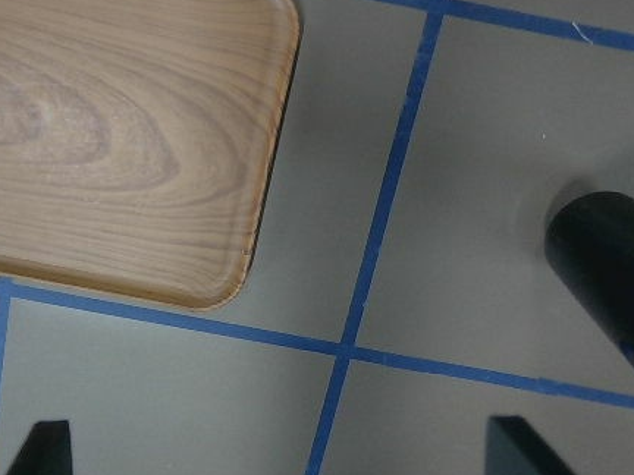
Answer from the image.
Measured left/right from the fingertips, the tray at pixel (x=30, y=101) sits 0.138 meters to the left.
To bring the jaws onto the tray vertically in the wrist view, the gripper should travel 0.083 meters up.
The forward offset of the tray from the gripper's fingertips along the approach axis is 0.289 meters.
